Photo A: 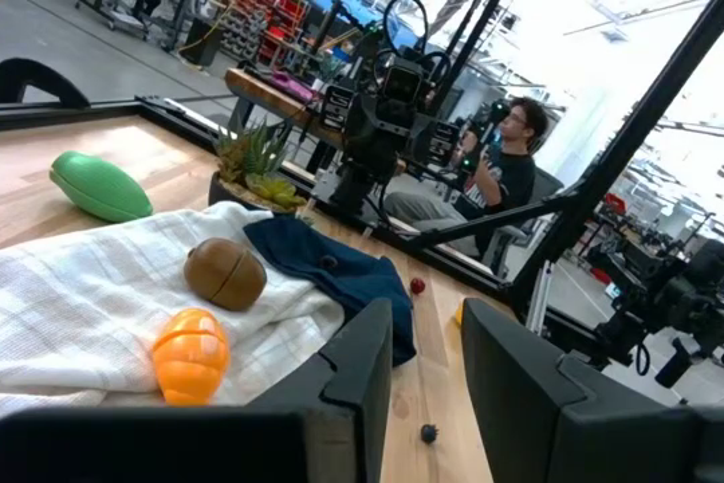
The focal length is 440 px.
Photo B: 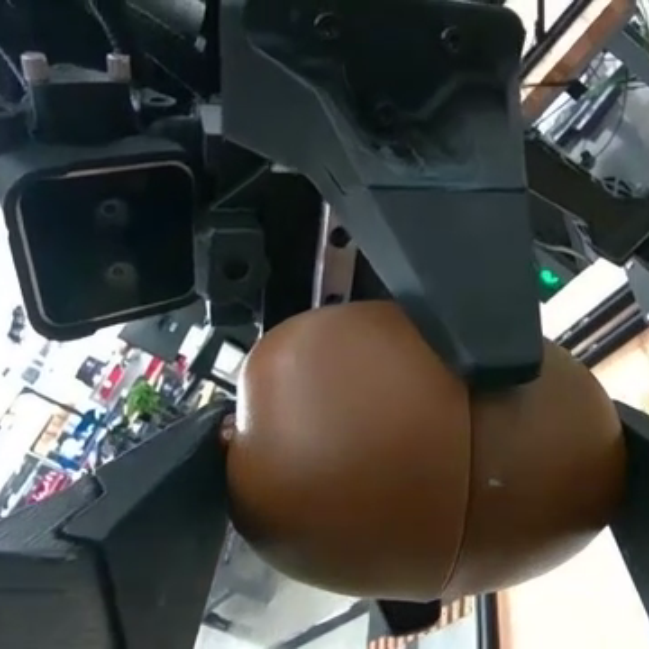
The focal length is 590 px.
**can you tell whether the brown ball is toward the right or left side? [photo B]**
Right

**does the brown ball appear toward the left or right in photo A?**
Left

